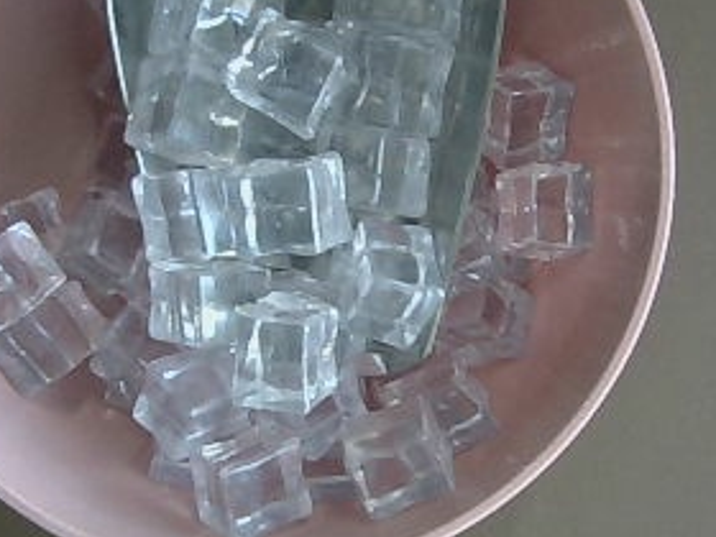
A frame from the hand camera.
Q: Does pixel [267, 400] lie farther from the camera than pixel [497, 323]? Answer yes or no.
A: No.
Q: am i right that pixel [474, 152] is further from camera than pixel [101, 177]
Answer yes or no.
A: No.
Q: Looking at this photo, is pixel [418, 264] or pixel [95, 29] farther from where the picture was taken?
A: pixel [95, 29]
Q: How far apart, point to point, are pixel [484, 124] and pixel [474, 152] in millimetres?
A: 7
Q: Could you work out the distance between pixel [101, 177] and pixel [418, 264] in millimetres?
A: 121
